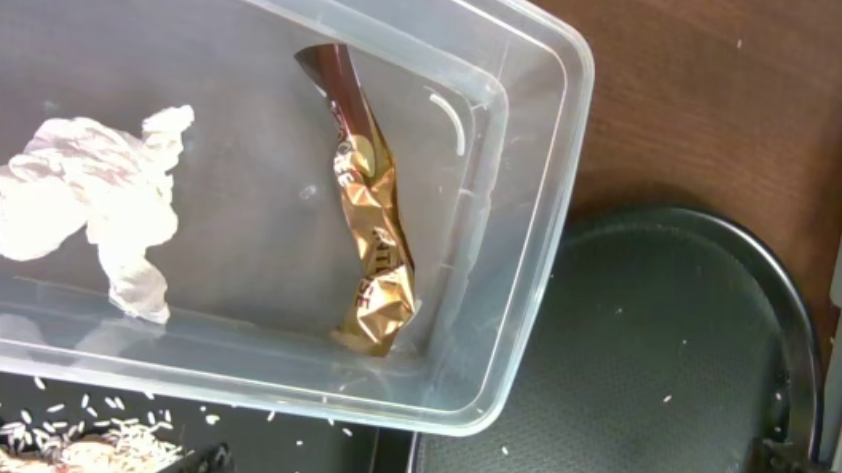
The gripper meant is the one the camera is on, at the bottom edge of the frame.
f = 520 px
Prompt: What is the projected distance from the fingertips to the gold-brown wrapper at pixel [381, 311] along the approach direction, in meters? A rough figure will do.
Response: 0.17 meters

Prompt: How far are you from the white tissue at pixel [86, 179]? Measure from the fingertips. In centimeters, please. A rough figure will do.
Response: 22 centimeters

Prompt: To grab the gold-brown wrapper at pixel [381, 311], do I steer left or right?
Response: left

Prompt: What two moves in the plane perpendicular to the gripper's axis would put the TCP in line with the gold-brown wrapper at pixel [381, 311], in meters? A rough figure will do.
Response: left by 0.06 meters and down by 0.06 meters

